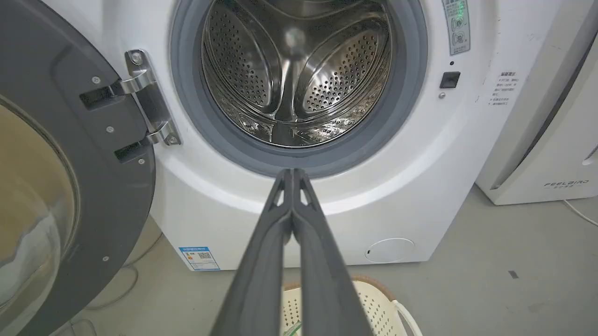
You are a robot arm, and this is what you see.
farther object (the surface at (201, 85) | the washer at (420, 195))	The washer at (420, 195)
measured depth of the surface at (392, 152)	15.3 inches
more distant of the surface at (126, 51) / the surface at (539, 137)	The surface at (539, 137)
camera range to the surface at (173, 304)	22.2 inches
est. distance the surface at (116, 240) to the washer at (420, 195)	19.8 inches
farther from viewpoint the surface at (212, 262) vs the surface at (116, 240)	The surface at (212, 262)
